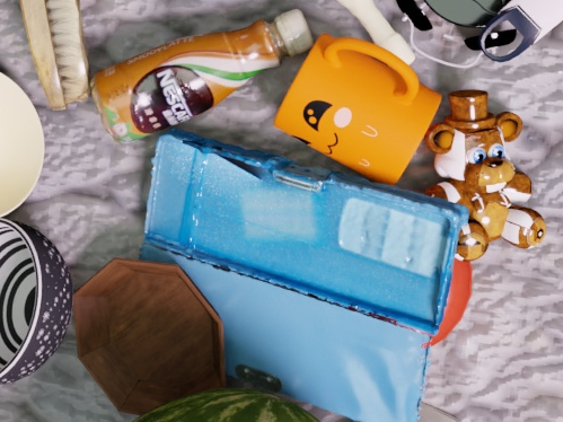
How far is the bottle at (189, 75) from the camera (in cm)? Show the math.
Edge pixels: (100, 113), (310, 29)
Physical size ≈ 17.0 cm
Apparent size = √((310 - 100)² + (113 - 29)²) = 226 px
Focal length ≈ 1040 px
Distance from the camera = focal length · physical size / apparent size = 1040 · 17.0 / 226 = 78.2 cm
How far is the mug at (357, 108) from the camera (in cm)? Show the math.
Edge pixels: (298, 71), (422, 139)
Physical size ≈ 10.1 cm
Apparent size = √((422 - 298)² + (139 - 71)²) = 141 px
Distance from the camera = focal length · physical size / apparent size = 1040 · 10.1 / 141 = 74.5 cm
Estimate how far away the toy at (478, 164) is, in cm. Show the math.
Edge pixels: (450, 94), (485, 251)
Physical size ≈ 11.6 cm
Apparent size = √((485 - 450)² + (251 - 94)²) = 161 px
Distance from the camera = focal length · physical size / apparent size = 1040 · 11.6 / 161 = 74.9 cm
